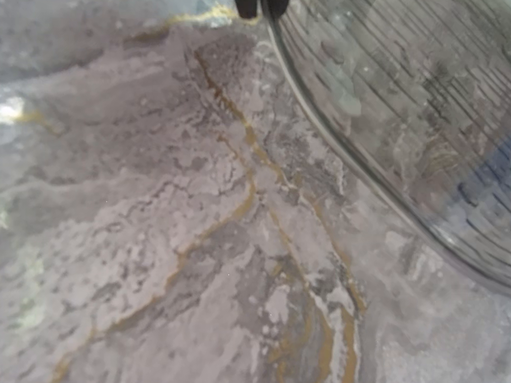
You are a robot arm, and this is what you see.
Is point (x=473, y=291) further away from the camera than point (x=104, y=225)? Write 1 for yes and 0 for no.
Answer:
1
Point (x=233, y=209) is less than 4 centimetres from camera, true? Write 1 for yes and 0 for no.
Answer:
0
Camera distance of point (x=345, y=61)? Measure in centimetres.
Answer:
11.5
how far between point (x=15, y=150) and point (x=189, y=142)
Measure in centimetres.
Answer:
3.7
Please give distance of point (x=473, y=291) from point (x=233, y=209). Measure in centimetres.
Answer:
7.9
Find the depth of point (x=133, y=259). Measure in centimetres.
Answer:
7.9
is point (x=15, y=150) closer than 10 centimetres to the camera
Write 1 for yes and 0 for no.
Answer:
1
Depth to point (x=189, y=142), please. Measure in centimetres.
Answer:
9.0
